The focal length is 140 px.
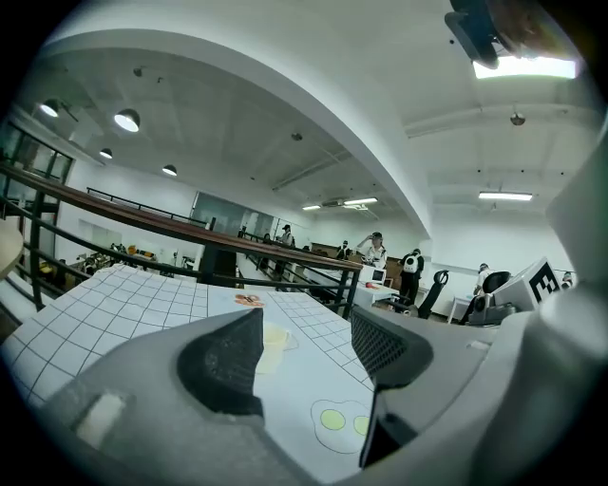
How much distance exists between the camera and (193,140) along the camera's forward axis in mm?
2780

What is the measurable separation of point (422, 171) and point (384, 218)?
6.282 feet

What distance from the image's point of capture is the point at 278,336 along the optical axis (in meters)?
0.28

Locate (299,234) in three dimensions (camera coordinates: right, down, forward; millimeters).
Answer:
(-162, -196, 4830)

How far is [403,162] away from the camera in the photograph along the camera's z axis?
157.1 centimetres

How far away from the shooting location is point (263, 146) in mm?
3049

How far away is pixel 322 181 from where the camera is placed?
3.96m

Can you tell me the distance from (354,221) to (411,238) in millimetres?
1748

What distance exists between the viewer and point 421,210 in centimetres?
215.7

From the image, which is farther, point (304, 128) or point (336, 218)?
point (336, 218)

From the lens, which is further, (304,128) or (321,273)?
(304,128)

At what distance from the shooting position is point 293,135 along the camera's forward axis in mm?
1955

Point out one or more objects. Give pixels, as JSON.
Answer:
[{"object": "fried-egg sticker", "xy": [337, 420]}, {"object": "dark railing", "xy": [142, 223]}]

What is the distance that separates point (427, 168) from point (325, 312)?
302.6 cm

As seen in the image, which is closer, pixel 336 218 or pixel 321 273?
pixel 321 273

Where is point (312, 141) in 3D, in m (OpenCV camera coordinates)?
(0.152, -1.996, 2.573)

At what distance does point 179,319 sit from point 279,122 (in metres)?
3.10

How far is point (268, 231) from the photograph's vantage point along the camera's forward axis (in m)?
5.12
